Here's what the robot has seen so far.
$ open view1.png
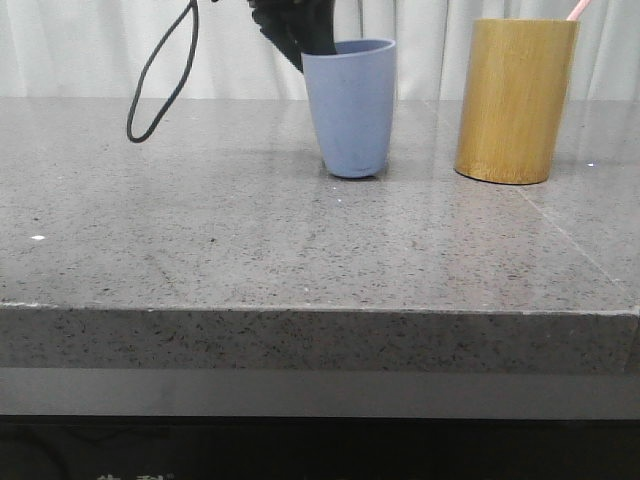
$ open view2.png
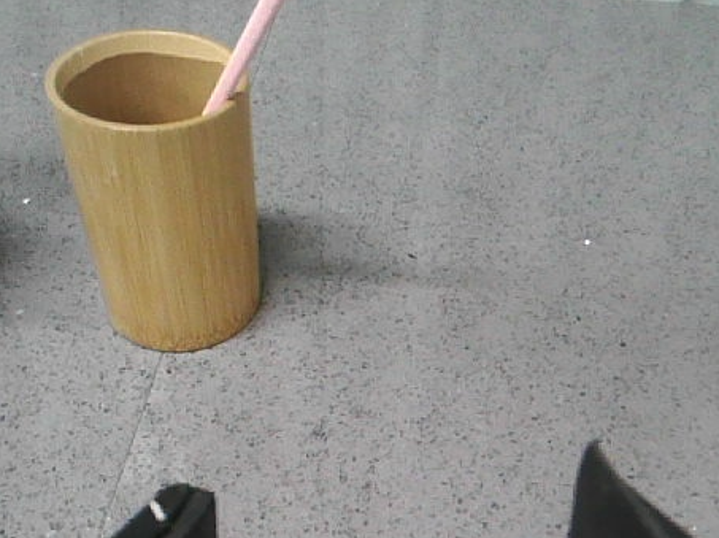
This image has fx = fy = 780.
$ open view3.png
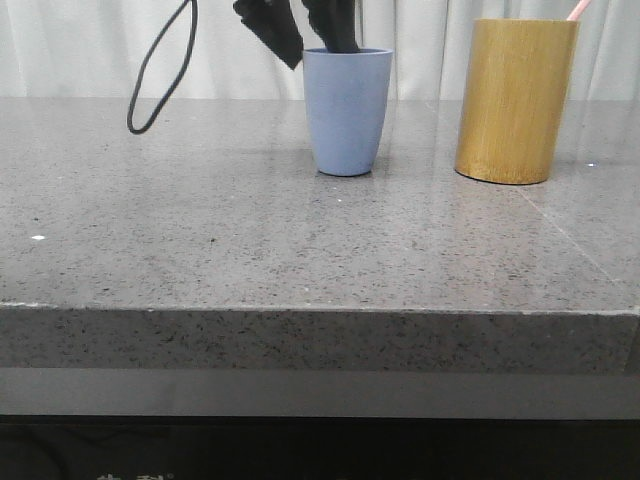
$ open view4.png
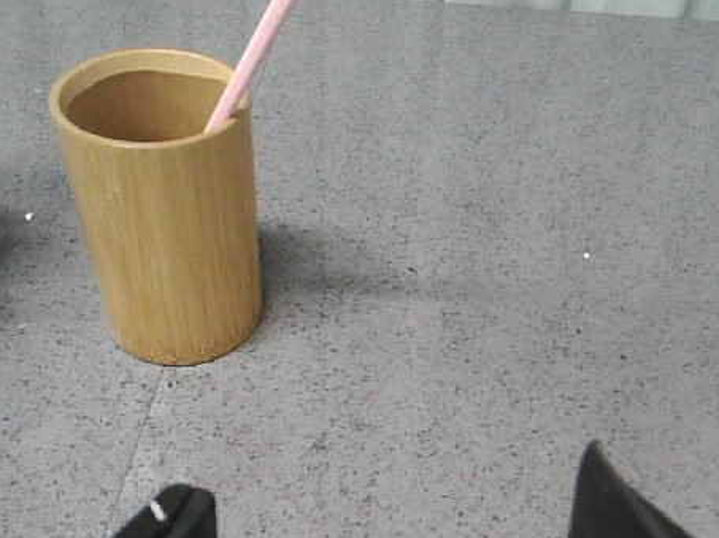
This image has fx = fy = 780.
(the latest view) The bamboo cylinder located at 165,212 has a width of 8cm.
